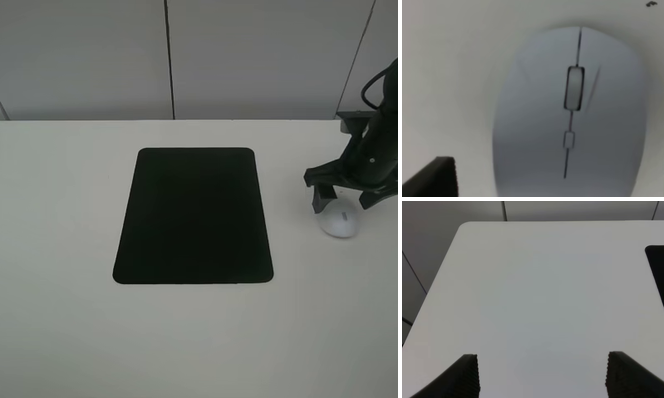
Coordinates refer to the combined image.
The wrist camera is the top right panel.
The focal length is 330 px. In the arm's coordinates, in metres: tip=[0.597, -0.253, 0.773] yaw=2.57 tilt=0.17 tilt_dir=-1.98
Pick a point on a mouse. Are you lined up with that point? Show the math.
Mouse: at (570, 123)
Where the gripper would land: (557, 161)
Error right in the image ~ 0.005 m
Error up in the image ~ 0.014 m
Image right, in the arm's axes = (cos(yaw), sin(yaw)) = (cos(2.57), sin(2.57)) = (-0.841, 0.541)
Image up, in the arm's axes = (-sin(yaw), cos(yaw)) = (-0.541, -0.841)
Move = error right * image right + error up * image up = 0.005 * (-0.841, 0.541) + 0.014 * (-0.541, -0.841) = (-0.012, -0.009) m
New position = tip + move = (0.597, -0.253) + (-0.012, -0.009) = (0.585, -0.262) m
Distance to move = sqrt((-0.012)**2 + (-0.009)**2) = 0.015 m
Lined up (within 0.02 m)? 0.015 < 0.02, so yes
